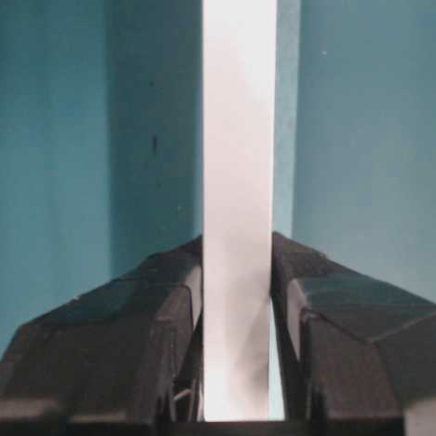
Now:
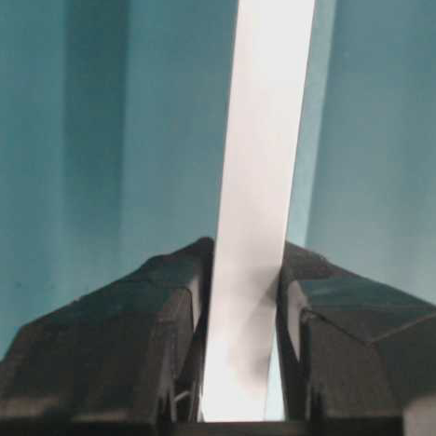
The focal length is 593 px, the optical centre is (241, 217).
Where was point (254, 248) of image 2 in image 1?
moved
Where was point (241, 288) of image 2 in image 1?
moved
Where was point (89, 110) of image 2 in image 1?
out of view
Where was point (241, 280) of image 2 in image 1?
moved
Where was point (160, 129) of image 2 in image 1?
[52, 162]
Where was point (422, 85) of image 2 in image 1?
[425, 64]
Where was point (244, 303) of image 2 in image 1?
moved
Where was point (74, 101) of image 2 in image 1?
out of view
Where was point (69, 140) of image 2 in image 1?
out of view
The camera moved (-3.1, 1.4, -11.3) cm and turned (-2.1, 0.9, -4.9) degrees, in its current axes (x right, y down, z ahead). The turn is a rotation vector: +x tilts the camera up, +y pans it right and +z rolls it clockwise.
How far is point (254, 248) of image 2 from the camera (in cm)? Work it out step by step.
Same point in image 1: it moved, so can't triangulate
Depth by eye: about 13.0 cm
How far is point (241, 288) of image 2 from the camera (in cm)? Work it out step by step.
Same point in image 1: it moved, so can't triangulate
Depth by eye: about 13.2 cm
